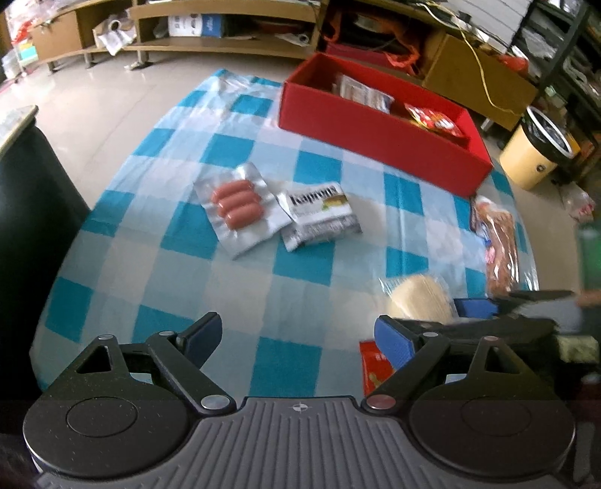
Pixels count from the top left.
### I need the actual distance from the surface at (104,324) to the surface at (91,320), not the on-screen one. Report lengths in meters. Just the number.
0.017

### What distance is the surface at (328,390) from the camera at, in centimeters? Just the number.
21.7

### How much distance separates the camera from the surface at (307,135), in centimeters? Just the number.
34.3

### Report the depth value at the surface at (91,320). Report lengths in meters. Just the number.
0.204

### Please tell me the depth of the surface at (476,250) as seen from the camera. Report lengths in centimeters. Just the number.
31.2

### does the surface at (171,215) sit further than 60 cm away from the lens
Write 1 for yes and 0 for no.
0

